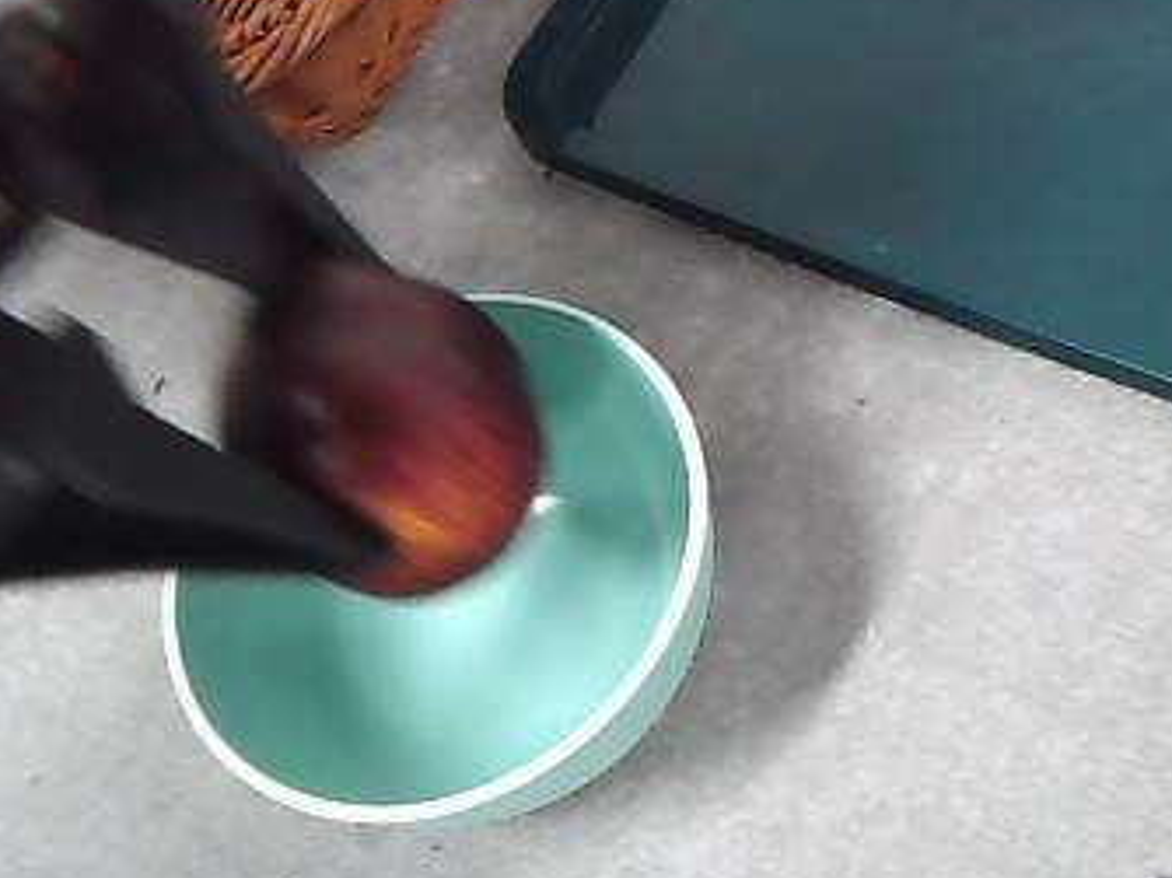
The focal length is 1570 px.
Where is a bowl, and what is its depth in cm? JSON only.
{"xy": [474, 701], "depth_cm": 36.7}
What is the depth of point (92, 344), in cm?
23.9
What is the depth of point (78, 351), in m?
0.235
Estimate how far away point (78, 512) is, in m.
0.236
